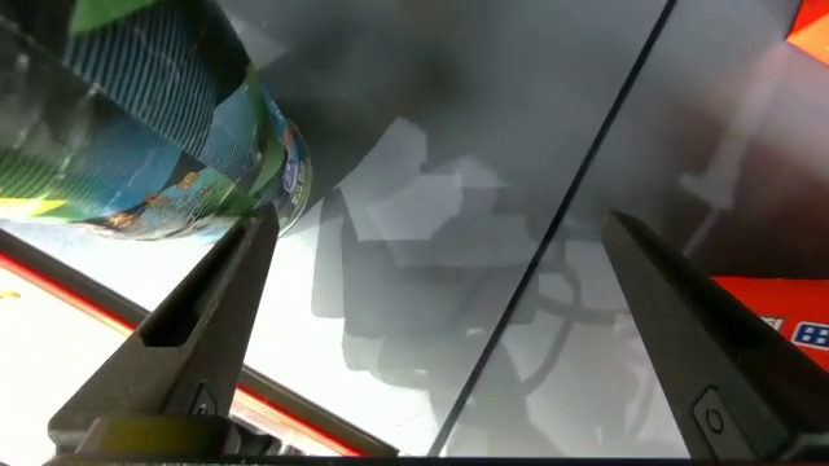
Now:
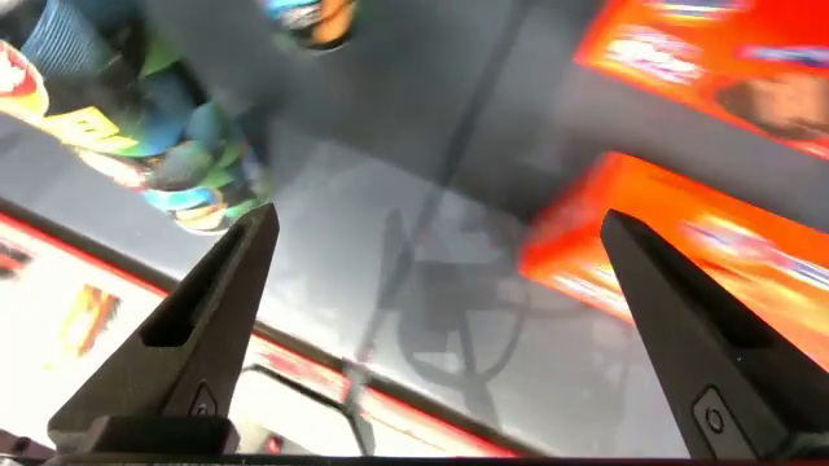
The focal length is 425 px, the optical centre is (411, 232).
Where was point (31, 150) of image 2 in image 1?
out of view
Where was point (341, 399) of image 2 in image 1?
out of view
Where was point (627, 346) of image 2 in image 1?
hidden
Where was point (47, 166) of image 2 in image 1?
out of view
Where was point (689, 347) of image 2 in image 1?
on the gripper
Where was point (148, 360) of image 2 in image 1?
on the gripper
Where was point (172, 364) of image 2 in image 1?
on the gripper
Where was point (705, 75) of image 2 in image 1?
out of view
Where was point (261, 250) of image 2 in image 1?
on the gripper
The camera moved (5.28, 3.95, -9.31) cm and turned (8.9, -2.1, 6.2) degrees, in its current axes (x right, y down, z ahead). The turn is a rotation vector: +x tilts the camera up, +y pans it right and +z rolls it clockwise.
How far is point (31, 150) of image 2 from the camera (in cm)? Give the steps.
Match in image 1: out of view, so can't triangulate
Depth ≈ 29.5 cm
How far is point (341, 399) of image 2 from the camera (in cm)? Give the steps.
Match in image 1: out of view, so can't triangulate
Depth ≈ 26.4 cm
